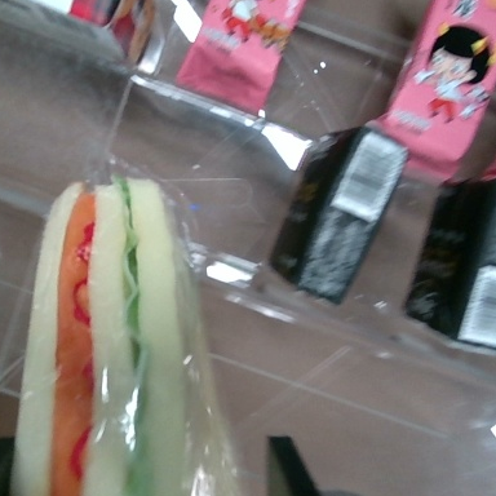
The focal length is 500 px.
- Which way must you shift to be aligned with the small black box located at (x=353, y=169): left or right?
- right
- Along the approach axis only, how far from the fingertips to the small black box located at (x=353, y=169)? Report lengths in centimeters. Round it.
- 6cm
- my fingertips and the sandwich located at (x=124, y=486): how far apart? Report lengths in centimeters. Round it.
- 3cm
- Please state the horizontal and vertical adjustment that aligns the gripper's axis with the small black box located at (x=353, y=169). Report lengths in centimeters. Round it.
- 8cm to the right, 9cm up
